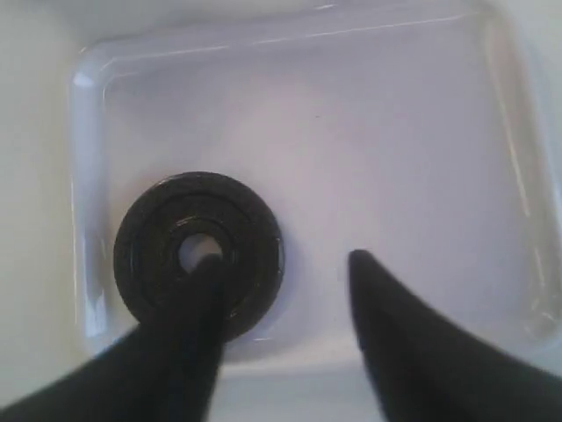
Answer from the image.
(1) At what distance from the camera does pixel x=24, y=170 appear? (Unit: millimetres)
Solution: 262
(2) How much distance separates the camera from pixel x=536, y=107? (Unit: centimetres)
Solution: 24.7
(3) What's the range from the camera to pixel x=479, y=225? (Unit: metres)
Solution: 0.234
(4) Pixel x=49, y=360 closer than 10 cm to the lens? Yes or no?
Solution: No.
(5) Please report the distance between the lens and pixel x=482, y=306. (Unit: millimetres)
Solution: 225
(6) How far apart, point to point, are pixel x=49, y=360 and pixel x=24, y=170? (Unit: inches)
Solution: 4.3
